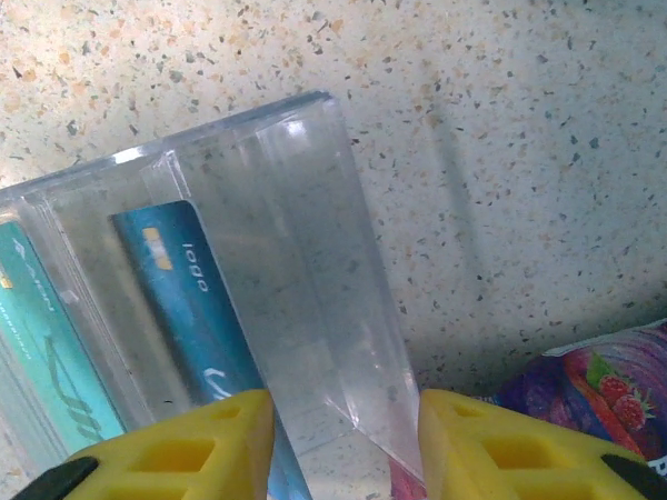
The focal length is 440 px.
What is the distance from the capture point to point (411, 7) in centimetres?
14.1

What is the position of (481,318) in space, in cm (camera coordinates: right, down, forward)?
(5.9, 2.7, 17.1)

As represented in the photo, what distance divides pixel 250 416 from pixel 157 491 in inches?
0.84

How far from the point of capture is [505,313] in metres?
0.172

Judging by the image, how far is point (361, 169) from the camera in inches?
5.90

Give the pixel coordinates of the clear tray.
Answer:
[316,235]

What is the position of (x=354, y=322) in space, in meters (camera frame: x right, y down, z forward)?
(0.008, 0.027, 0.161)

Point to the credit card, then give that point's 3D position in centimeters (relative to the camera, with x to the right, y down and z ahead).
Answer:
(188, 301), at (-3.3, 1.2, 9.8)

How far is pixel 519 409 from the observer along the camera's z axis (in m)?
0.149

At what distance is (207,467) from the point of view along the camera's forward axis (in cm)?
6.2

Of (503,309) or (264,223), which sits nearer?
(264,223)

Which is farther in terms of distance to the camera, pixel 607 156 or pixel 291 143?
pixel 607 156

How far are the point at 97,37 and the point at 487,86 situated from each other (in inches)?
4.95

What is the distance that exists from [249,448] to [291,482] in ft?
0.163

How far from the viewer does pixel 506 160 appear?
158mm

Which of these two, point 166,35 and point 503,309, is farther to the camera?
point 503,309

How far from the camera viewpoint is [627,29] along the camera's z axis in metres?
0.154

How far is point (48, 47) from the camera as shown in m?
0.127
